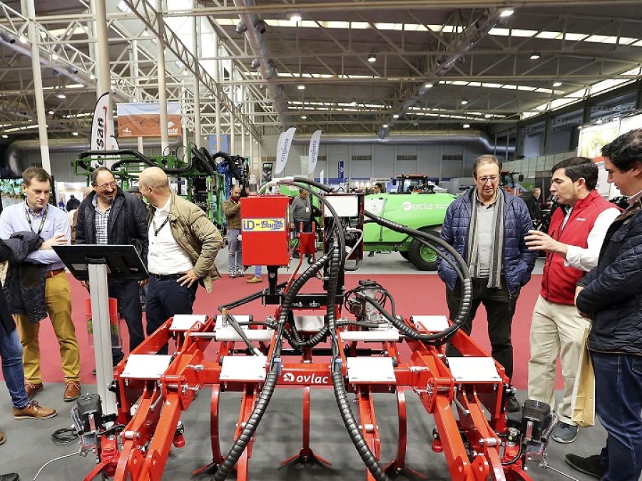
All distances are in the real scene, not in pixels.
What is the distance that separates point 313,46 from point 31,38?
23.4 ft

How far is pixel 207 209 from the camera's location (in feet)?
23.5

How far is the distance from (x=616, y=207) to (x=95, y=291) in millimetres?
2943

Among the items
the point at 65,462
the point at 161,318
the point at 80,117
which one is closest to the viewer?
the point at 65,462

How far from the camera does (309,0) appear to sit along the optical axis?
7.95 metres

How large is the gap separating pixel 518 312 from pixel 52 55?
1145 cm

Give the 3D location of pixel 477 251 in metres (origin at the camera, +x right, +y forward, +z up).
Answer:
(1.00, 2.62, -0.07)

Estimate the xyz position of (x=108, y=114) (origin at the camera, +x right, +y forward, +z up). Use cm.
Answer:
(-193, 331, 114)

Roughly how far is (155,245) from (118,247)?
983mm

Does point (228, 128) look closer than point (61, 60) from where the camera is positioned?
No

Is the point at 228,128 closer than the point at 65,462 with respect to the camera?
No

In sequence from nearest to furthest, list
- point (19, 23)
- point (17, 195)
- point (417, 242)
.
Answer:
point (417, 242)
point (19, 23)
point (17, 195)

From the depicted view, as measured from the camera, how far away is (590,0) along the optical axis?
7305 millimetres

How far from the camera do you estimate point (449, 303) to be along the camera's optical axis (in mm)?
2866

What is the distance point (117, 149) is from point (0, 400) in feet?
8.86

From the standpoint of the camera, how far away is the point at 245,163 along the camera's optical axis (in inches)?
350

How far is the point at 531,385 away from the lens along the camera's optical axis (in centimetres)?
268

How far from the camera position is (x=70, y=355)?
273cm

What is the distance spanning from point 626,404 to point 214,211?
6.83 metres

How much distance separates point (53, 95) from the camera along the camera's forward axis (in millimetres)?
13753

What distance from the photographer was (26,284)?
2.45 metres

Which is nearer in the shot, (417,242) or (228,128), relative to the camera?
(417,242)

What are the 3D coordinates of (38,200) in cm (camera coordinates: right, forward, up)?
(-195, 247, 27)
